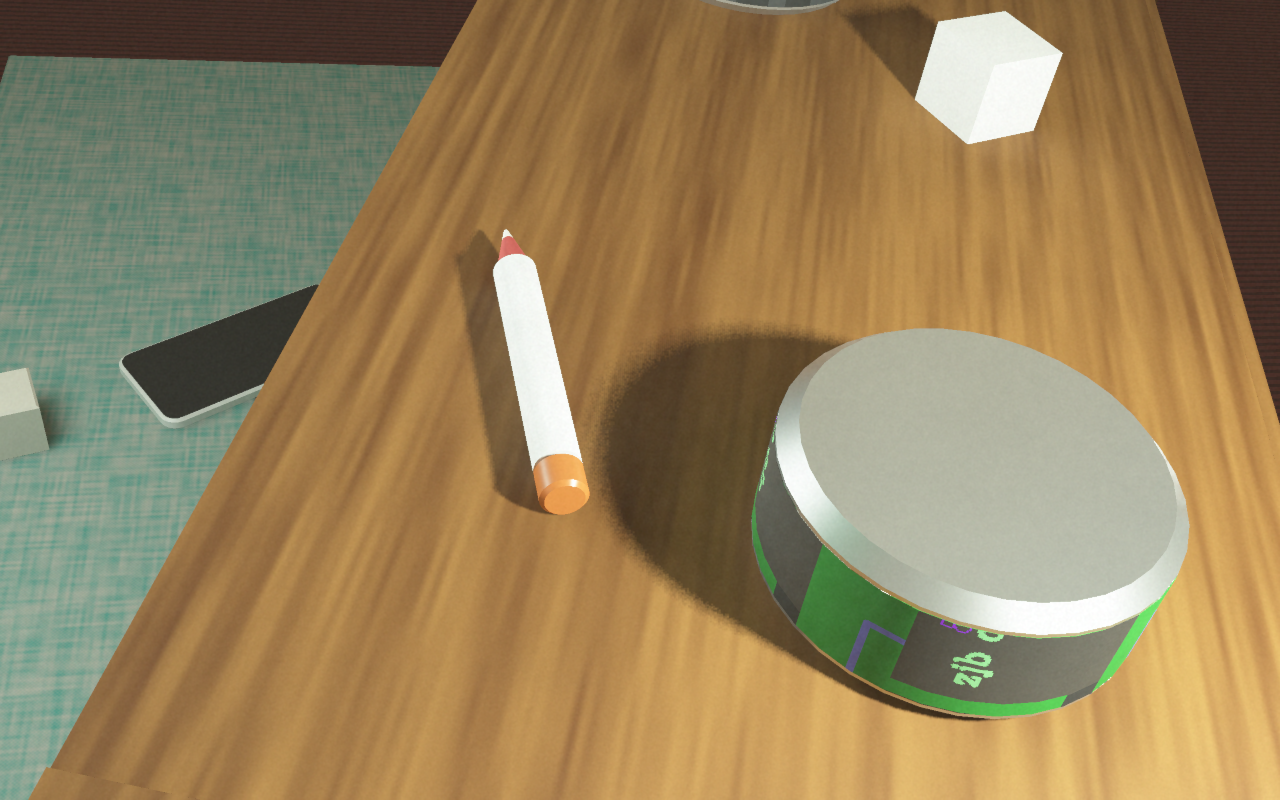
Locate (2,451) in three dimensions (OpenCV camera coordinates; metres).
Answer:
(-0.375, 0.030, 0.790)

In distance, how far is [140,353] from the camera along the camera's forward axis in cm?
86.5

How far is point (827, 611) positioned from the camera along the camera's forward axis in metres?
0.260

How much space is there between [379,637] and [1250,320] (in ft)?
9.120

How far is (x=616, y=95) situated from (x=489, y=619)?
0.210m

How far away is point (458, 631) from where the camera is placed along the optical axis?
0.870ft

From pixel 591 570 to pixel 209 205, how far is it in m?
0.806

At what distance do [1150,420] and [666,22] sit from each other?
0.219 meters

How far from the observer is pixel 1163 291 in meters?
0.383

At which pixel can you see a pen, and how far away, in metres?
(539, 383), 0.305 metres

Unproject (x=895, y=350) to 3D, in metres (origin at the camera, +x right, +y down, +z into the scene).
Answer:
(0.055, -0.011, 0.291)

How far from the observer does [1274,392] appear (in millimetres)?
2553

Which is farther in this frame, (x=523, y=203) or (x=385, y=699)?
(x=523, y=203)

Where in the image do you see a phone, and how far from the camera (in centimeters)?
(214,361), 86.9 centimeters

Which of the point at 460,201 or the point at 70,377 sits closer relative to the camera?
the point at 460,201

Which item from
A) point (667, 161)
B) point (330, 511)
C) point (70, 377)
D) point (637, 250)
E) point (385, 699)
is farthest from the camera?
point (70, 377)

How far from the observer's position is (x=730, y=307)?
352 mm

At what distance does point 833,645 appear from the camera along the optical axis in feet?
0.865

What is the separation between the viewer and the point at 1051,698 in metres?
0.260
